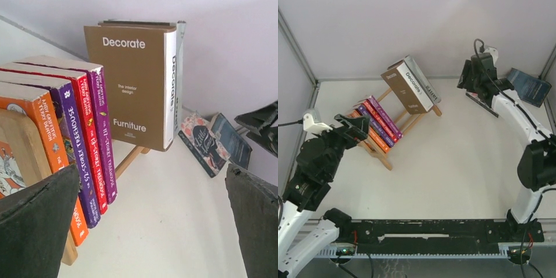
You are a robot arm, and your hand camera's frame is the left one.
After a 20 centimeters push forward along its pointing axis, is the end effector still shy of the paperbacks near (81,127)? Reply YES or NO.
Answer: NO
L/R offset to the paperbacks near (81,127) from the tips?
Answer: Just about 80 millimeters left.
